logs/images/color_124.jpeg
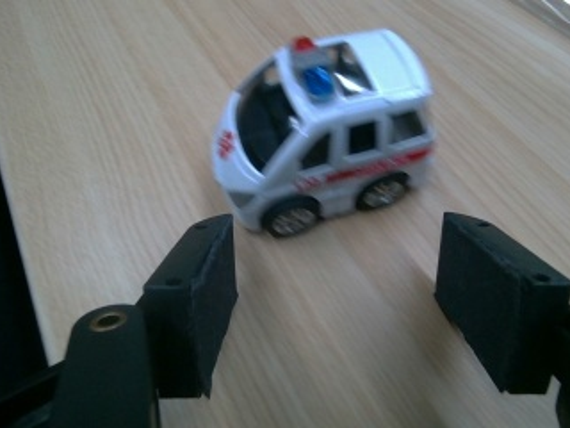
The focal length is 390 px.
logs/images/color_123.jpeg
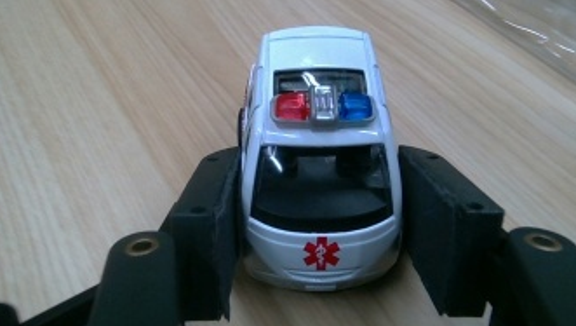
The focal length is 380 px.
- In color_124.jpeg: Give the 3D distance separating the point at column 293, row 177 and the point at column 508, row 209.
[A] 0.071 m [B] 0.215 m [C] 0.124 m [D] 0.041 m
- [A]
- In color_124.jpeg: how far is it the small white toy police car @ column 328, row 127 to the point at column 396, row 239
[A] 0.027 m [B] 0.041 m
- [B]
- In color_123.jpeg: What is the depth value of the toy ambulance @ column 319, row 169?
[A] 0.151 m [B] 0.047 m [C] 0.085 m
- [C]
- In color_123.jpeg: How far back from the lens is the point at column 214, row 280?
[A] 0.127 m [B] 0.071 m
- [B]
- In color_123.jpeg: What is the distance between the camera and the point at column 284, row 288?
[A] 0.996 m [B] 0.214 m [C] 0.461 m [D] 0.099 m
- [D]
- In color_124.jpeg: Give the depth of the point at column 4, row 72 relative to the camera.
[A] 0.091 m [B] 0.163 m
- [B]
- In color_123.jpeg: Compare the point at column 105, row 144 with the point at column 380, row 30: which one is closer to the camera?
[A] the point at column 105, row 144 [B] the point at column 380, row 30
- [A]
